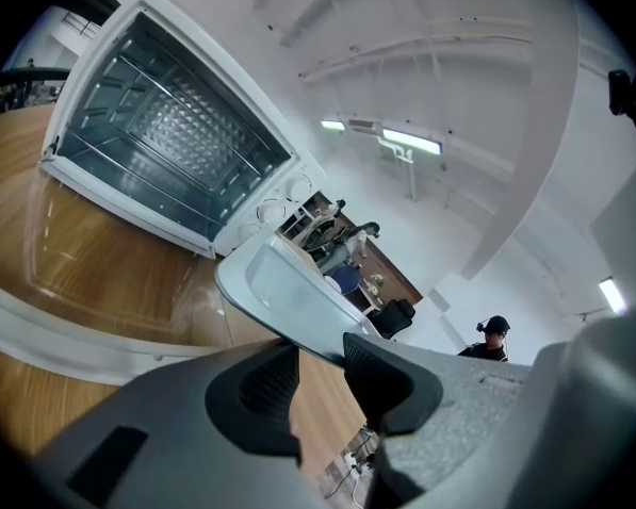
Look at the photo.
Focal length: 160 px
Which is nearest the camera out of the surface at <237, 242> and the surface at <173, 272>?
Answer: Looks like the surface at <173, 272>.
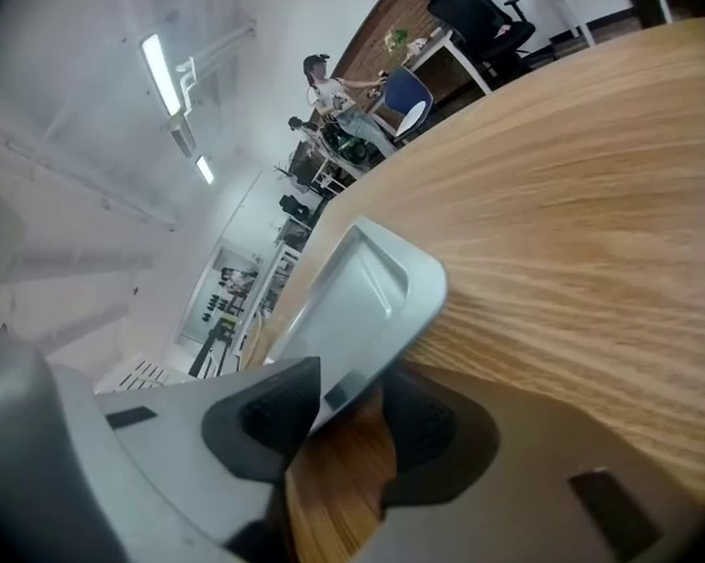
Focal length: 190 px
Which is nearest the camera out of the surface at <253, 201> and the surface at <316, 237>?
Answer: Looks like the surface at <316, 237>.
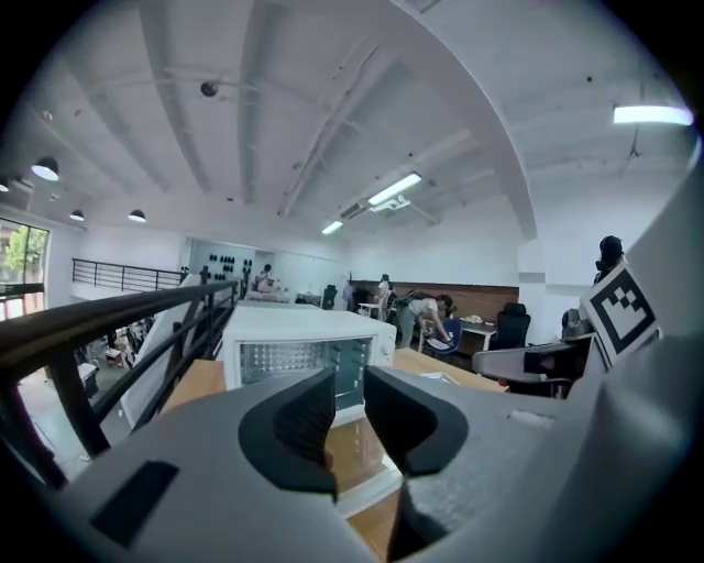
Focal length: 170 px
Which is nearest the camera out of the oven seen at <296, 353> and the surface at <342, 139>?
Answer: Looks like the oven seen at <296, 353>.
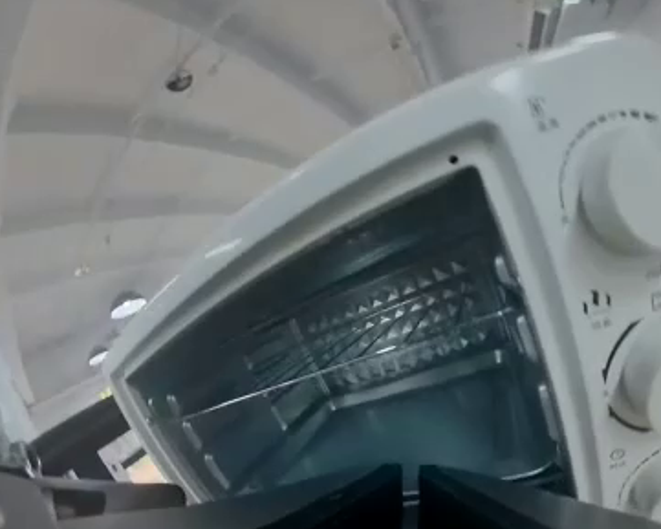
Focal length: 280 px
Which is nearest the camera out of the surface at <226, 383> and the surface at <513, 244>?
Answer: Looks like the surface at <513, 244>.
